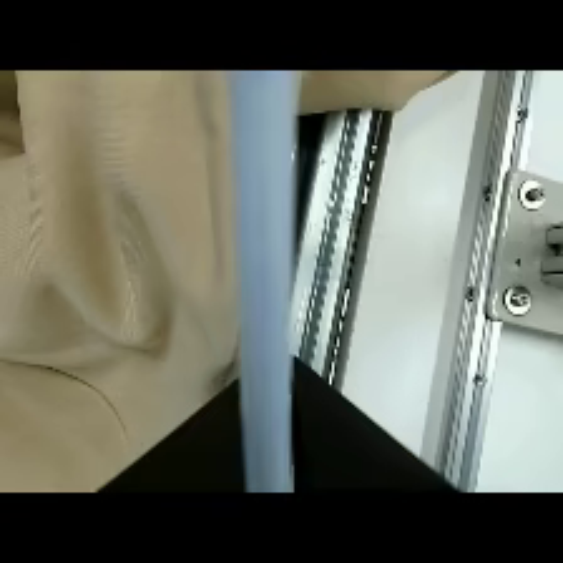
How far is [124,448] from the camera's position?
0.312 metres

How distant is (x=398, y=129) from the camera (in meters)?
0.385

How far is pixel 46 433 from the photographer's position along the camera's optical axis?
1.008ft

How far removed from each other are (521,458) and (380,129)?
0.756 feet

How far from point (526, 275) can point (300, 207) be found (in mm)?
148

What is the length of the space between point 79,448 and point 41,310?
0.074 meters

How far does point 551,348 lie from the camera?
15.76 inches

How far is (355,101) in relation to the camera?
365 millimetres

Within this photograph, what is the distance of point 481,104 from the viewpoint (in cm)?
40.1

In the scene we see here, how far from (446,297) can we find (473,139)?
0.352 ft

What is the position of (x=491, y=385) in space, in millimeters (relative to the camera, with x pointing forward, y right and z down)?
(381, 145, 60)

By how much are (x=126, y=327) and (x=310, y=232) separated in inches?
5.08

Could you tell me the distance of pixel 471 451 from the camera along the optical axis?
37.5cm

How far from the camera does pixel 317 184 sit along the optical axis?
0.370 metres

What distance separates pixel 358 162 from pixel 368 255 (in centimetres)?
5.9

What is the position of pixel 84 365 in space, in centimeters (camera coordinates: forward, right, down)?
(31.1, -9.2, 3.8)

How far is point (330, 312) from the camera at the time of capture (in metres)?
0.366

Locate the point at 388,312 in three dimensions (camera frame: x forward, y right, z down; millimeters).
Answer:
(374, 78, 13)
